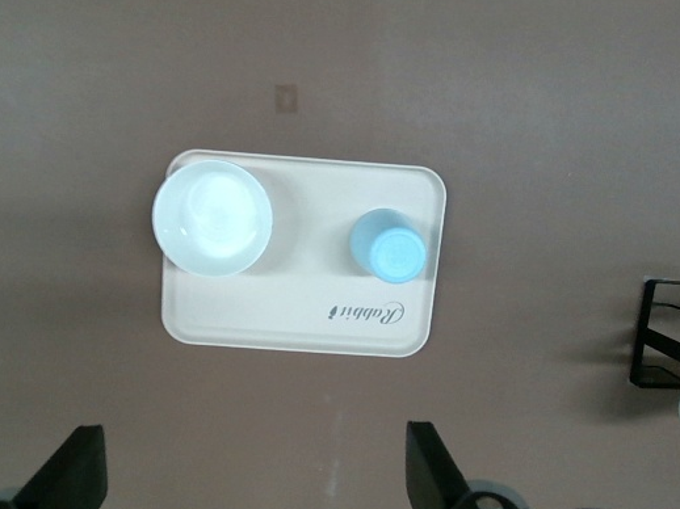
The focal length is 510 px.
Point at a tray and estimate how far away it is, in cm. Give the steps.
Position in the image: (305, 299)
Opposite edges: (294, 350), (308, 159)
Span in pixels = √((308 − 294)² + (350 − 159)²) = 192 px
Real span ≈ 21.9 cm
Distance from the camera = focal length × real span / span in pixels = 510 × 21.9 / 192 = 58.2 cm
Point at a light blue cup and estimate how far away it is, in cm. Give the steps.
Position in the image: (386, 244)
Opposite edges: (366, 269), (411, 224)
Span in pixels = √((411 − 366)² + (269 − 224)²) = 64 px
Real span ≈ 6.3 cm
Distance from the camera = focal length × real span / span in pixels = 510 × 6.3 / 64 = 50.2 cm
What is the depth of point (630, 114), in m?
0.555
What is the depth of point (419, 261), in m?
0.492
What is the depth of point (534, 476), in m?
0.623
